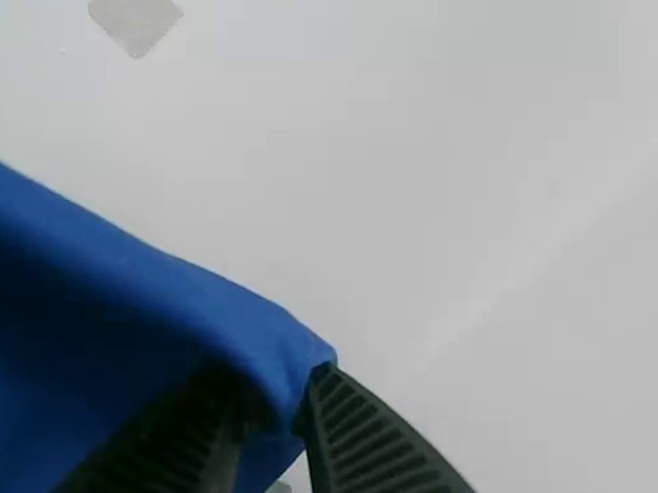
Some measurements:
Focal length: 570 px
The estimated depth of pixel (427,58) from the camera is 536 millimeters.
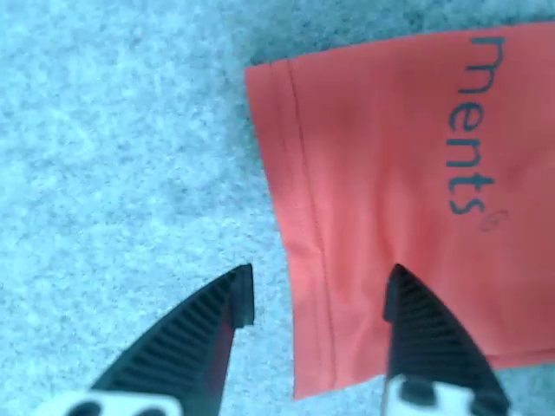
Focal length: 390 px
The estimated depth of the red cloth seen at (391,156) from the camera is 151 millimeters.
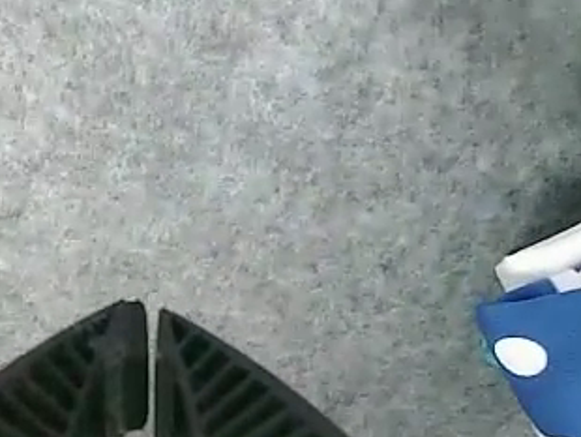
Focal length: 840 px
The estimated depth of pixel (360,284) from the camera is 239 millimeters.
